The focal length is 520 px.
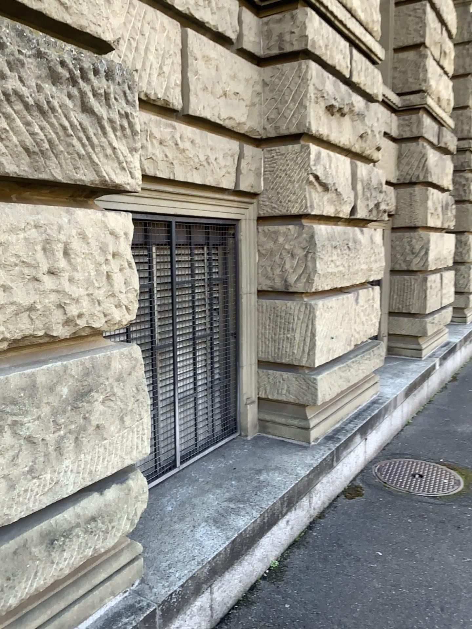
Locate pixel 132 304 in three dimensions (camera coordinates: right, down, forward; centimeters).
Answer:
(-38, -1, 194)

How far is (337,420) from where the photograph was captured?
3814 millimetres

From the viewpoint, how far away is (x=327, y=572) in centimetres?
270

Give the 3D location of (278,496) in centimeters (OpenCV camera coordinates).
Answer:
(23, 102, 283)

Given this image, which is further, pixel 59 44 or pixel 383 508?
pixel 383 508

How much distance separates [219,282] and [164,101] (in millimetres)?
1256

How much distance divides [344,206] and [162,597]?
2.76 meters

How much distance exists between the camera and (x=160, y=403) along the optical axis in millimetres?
2982

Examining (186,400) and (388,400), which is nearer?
(186,400)

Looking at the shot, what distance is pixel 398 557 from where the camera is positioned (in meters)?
2.83

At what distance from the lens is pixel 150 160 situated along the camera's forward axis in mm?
2473

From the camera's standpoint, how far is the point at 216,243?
3.39 m

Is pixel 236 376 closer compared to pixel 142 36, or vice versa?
pixel 142 36

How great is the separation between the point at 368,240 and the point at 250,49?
1.65 m

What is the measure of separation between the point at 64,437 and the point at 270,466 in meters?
1.77

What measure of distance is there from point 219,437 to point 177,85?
225 cm

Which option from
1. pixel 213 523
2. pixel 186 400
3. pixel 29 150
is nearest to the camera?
pixel 29 150

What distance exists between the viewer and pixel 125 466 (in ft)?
6.53

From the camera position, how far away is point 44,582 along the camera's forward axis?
1.62 m

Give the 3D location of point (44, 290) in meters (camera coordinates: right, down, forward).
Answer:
(-0.58, -0.05, 1.60)

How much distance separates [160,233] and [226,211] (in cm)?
58

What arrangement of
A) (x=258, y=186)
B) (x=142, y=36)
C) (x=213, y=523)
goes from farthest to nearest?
(x=258, y=186) → (x=213, y=523) → (x=142, y=36)

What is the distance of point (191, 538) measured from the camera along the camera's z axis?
7.89ft
